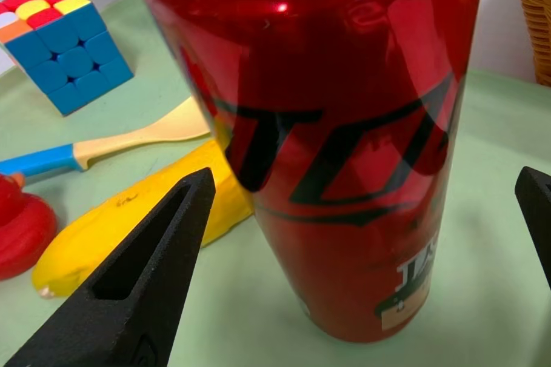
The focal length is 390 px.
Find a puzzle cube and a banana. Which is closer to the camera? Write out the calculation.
Puzzle cube: pixel (45, 25), depth: about 22.6 cm
Banana: pixel (82, 244), depth: about 16.0 cm
Compare the depths: 16.0 < 22.6
Closer to the camera: banana
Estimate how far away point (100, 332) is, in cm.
6.6
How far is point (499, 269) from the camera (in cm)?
17.3
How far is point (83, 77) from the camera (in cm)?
25.7
